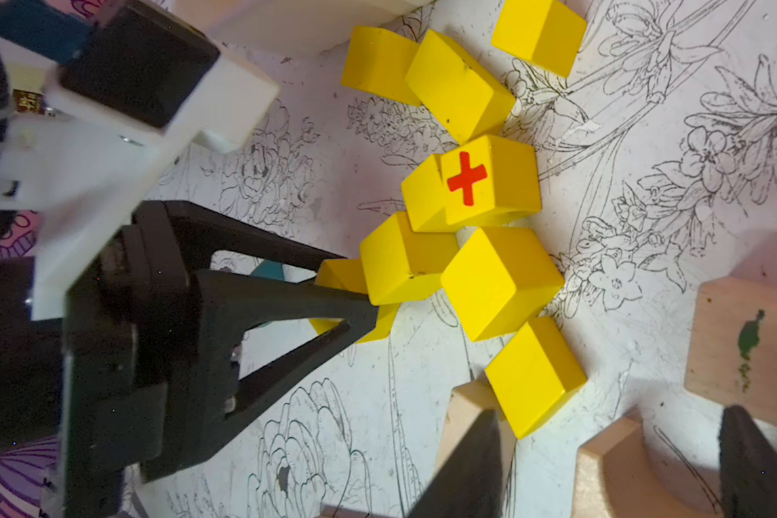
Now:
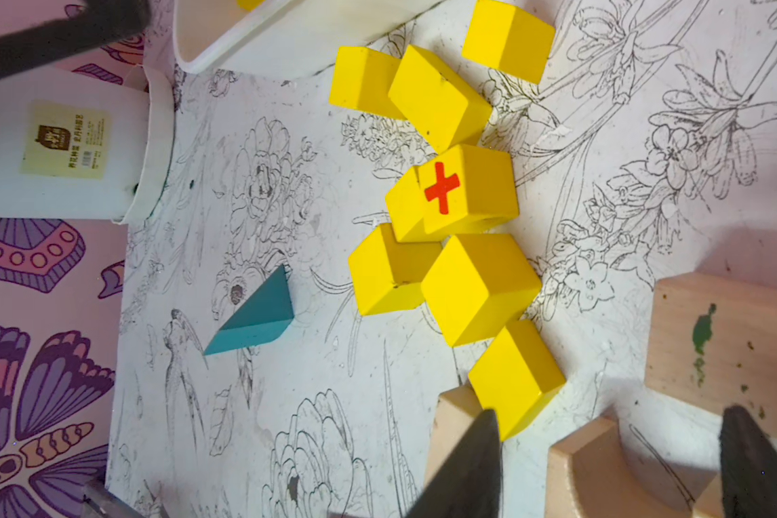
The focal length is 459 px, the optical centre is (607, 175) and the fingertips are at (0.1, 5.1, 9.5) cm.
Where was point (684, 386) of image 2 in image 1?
[728, 391]
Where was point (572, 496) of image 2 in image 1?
[602, 497]
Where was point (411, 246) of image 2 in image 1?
[427, 236]
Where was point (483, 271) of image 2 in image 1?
[510, 266]
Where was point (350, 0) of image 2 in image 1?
out of view
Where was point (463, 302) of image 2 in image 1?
[488, 296]
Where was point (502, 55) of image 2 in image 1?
[536, 47]
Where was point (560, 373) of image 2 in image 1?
[581, 372]
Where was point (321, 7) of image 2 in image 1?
out of view
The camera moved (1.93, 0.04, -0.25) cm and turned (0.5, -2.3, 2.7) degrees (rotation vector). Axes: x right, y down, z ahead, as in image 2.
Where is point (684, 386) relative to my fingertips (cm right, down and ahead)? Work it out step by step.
In image 1: (728, 391)
Lens distortion: small
Corrected for the turn = (728, 391) rotated by (-0.5, 2.3, -2.7) degrees = (759, 392)
Parallax in x = 759 - 684 = 75 px
Pixels from centre = 759 - 607 = 152 px
Depth = (focal length · move right - pixels from centre · move ahead) / parallax = (459 · 1.93 - 152 · (-0.25)) / 75 = (885.87 - (-38)) / 75 = 923.87 / 75 = 12.3 cm
Right of the camera ≈ 2.1 cm
Down from the camera ≈ 5.3 cm
From the fingertips = (right, down, depth) - fingertips = (2.1, 5.3, 12.3) - (0.1, 5.1, 9.5) = (2.0, 0.2, 2.8) cm
Between the fingers? no
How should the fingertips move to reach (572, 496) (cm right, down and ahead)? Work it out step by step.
In image 1: (602, 497)
Lens distortion: small
Corrected for the turn = (602, 497) rotated by (-0.5, 2.3, -2.7) degrees = (636, 503)
Parallax in x = 636 - 572 = 64 px
Pixels from centre = 636 - 607 = 29 px
Depth = (focal length · move right - pixels from centre · move ahead) / parallax = (459 · 1.93 - 29 · (-0.25)) / 64 = (885.87 - (-7.25)) / 64 = 893.12 / 64 = 14.0 cm
Right of the camera ≈ -1.1 cm
Down from the camera ≈ 9.2 cm
From the fingertips = (right, down, depth) - fingertips = (-1.1, 9.2, 14.0) - (0.1, 5.1, 9.5) = (-1.2, 4.1, 4.5) cm
Between the fingers? no
